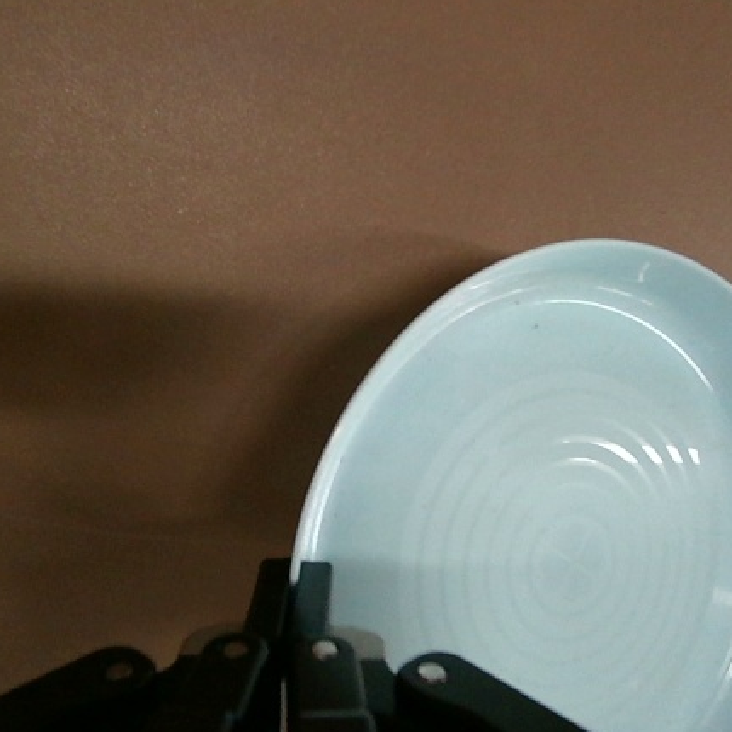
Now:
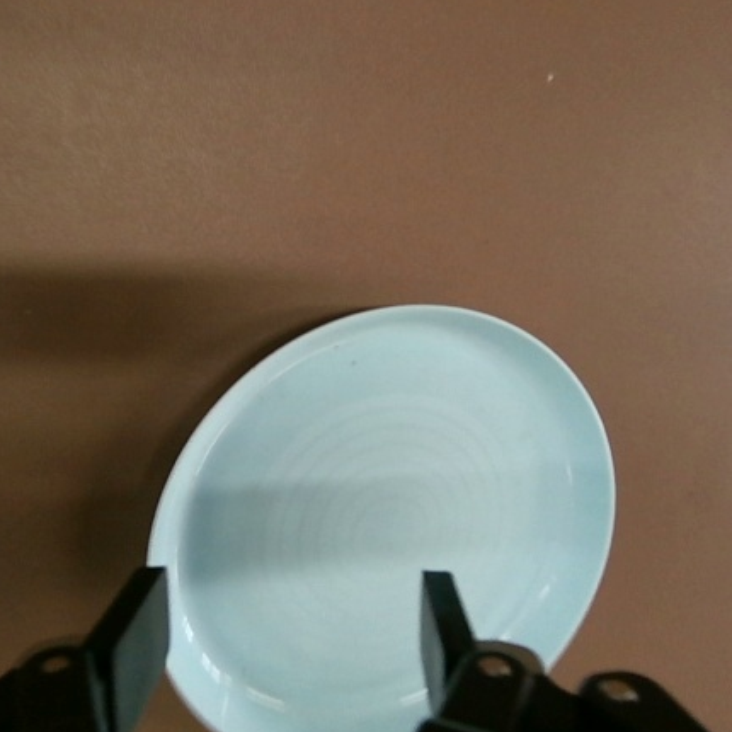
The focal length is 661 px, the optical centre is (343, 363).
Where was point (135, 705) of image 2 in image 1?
on the gripper
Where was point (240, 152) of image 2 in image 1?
[434, 68]
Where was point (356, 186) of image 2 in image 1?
[544, 128]
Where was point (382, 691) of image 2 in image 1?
hidden
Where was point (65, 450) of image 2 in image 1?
[195, 381]
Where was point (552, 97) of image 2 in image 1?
out of view
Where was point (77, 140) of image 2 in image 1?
[267, 22]
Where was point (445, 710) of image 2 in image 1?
on the gripper
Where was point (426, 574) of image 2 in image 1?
on the gripper
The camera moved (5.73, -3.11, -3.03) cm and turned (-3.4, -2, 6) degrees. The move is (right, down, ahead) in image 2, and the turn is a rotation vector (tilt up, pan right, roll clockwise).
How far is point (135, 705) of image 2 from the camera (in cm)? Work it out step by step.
Same point in image 1: it moves with the camera, so can't triangulate
Estimated depth ≈ 13.1 cm
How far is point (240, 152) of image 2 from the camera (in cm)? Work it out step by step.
Same point in image 1: (434, 68)
Lens distortion: small
With the camera's turn undone = (434, 68) rotated by (3.4, 2, -6) degrees = (426, 9)
Parallax in x = 426 − 240 = 186 px
Pixels from centre = 426 − 343 = 83 px
Depth = (focal length × move right − pixels from centre × move ahead) ÷ parallax = (661 × 5.73 − 83 × (-3.03)) ÷ 186 = (3787.53 − (-251.49)) ÷ 186 = 4039.02 ÷ 186 = 21.7 cm
